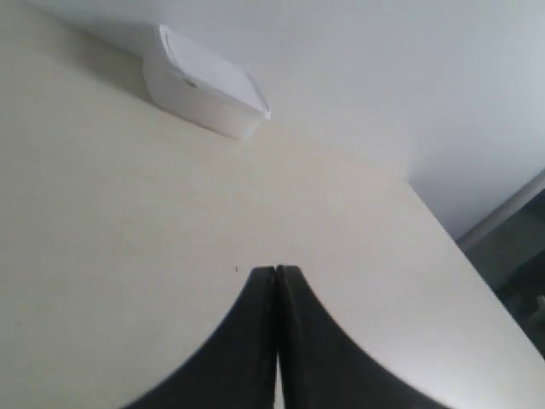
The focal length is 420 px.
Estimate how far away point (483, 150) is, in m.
1.11
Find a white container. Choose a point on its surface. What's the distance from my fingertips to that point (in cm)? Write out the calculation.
Where the fingertips would meet: pixel (276, 297), depth ≈ 12.0 cm
White container: pixel (192, 83), depth ≈ 55.7 cm
Forward = object depth - fingertip depth = 55.7 - 12.0 = 43.7 cm
Right of the fingertips ≈ -10.7 cm
Down from the fingertips ≈ -16.8 cm
Straight-line distance = sqrt(forward^2 + right^2 + down^2) = sqrt(43.7^2 + (-10.7)^2 + (-16.8)^2) = 48.0 cm
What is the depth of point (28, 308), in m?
0.28
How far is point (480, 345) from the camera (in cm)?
68.3
